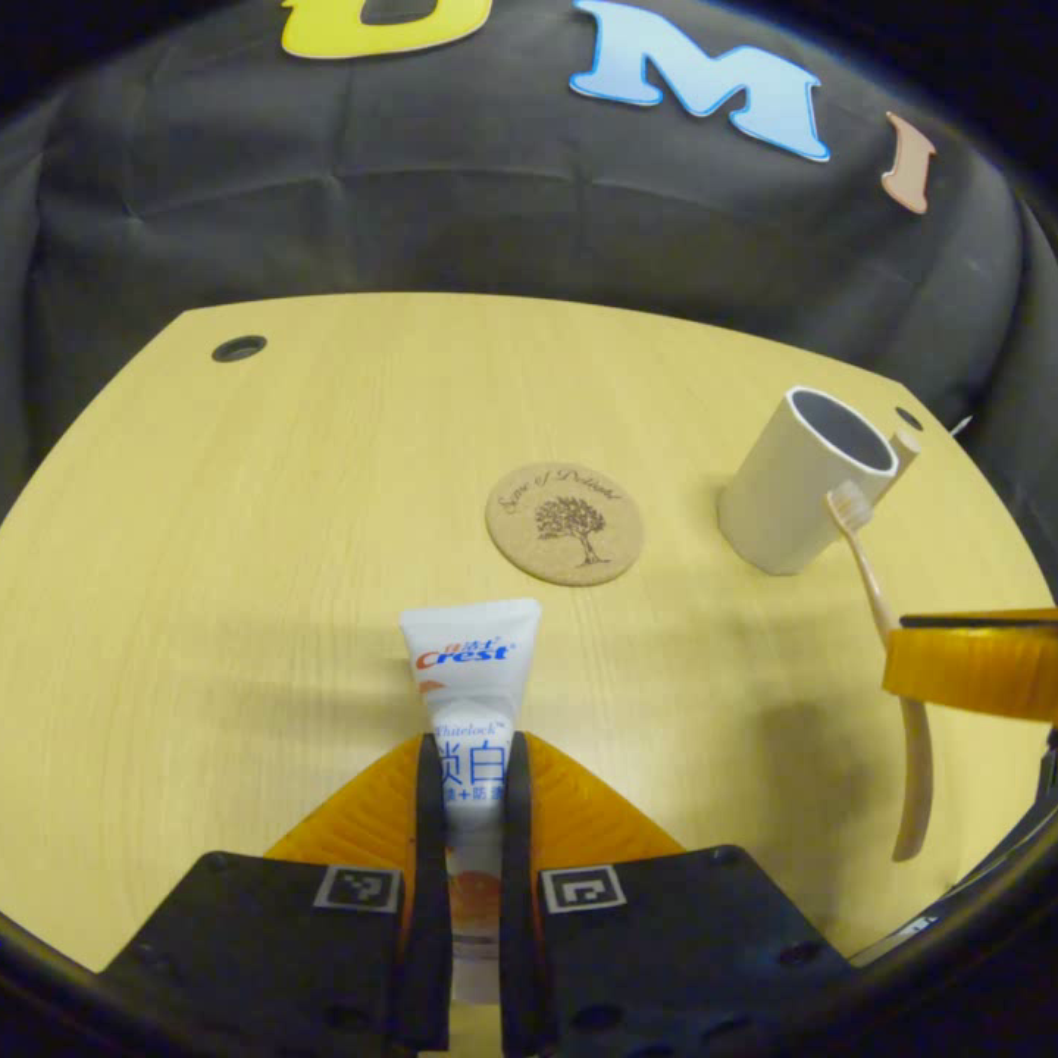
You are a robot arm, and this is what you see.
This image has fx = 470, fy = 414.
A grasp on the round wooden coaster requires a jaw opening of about 10.1 centimeters.
